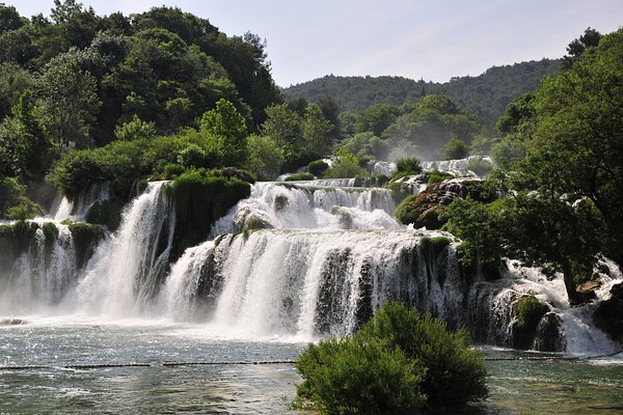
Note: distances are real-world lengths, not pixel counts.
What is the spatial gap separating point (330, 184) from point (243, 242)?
19.9 m

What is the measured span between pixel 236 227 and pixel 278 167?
2754 centimetres

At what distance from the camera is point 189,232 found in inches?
1704

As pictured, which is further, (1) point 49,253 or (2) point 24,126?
(2) point 24,126

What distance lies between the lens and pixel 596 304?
26.2 meters

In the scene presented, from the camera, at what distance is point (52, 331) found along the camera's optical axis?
31.7 meters

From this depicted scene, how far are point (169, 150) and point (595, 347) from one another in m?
36.4

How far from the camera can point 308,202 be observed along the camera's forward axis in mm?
44344

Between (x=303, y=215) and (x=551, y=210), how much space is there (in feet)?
63.9

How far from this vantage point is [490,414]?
14.7m

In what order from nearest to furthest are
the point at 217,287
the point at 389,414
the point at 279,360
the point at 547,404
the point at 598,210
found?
the point at 389,414
the point at 547,404
the point at 279,360
the point at 598,210
the point at 217,287

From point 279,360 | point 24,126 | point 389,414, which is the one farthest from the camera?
point 24,126

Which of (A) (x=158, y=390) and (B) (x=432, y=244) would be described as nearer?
(A) (x=158, y=390)

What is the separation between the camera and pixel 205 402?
1612 cm

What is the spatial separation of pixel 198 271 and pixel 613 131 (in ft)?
67.9

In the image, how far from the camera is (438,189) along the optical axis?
40656 mm

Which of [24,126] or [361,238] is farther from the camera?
[24,126]

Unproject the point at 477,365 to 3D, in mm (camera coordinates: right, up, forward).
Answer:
(3448, -3296, 14898)

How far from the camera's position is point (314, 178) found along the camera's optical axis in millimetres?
65688

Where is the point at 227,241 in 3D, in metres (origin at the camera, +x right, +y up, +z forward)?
(-4.26, -1.72, 36.50)

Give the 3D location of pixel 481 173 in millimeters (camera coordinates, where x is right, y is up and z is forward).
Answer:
(16560, 3292, 69812)

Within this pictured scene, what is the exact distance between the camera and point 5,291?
41.5 m

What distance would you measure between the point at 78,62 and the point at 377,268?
6094cm
